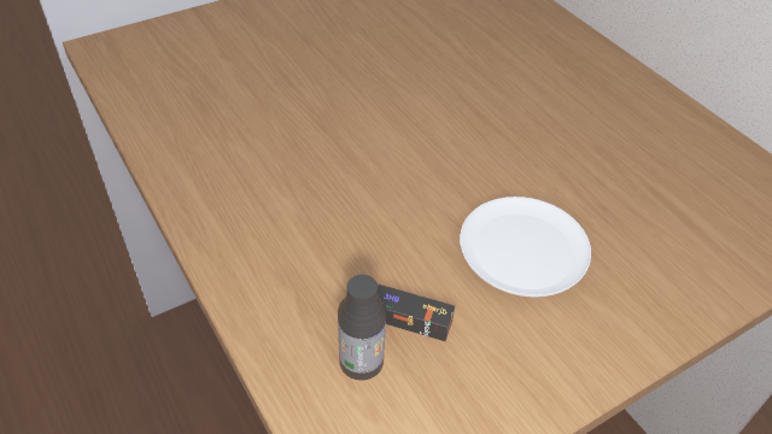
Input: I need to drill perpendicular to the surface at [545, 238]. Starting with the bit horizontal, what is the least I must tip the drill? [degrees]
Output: 90°.
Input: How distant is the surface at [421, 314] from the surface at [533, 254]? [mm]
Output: 187 millimeters.
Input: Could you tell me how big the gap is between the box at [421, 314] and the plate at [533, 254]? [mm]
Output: 63 millimeters.
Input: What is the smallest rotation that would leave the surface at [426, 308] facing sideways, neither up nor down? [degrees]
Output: 90°.
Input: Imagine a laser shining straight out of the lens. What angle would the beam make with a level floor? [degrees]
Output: 47°.
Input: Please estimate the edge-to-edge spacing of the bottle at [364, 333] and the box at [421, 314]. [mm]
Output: 30 millimeters.
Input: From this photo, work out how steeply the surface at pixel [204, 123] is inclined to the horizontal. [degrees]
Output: 0°.
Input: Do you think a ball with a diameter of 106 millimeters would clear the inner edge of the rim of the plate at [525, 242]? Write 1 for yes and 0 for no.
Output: 1
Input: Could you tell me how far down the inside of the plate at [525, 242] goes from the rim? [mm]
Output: 14 millimeters.
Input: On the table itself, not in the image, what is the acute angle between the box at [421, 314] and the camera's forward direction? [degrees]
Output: 73°.
